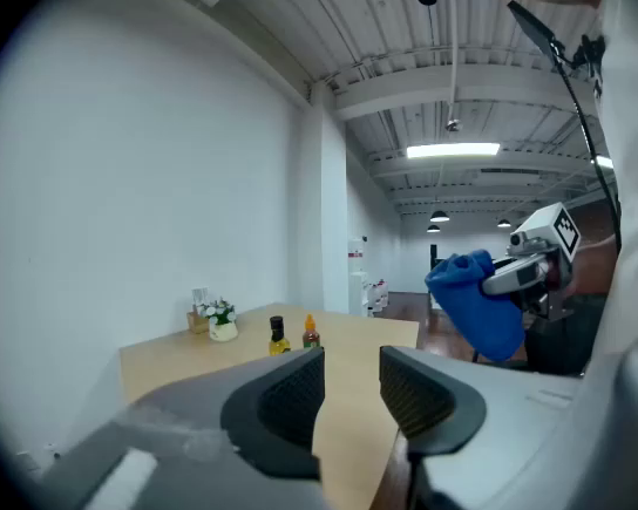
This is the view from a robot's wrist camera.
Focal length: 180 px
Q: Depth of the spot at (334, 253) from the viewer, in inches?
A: 63.5 in
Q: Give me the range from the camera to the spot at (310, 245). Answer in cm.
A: 149.5 cm
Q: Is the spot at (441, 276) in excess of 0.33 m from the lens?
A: no
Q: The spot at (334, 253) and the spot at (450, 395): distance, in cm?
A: 157.3 cm
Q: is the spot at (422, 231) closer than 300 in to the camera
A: yes
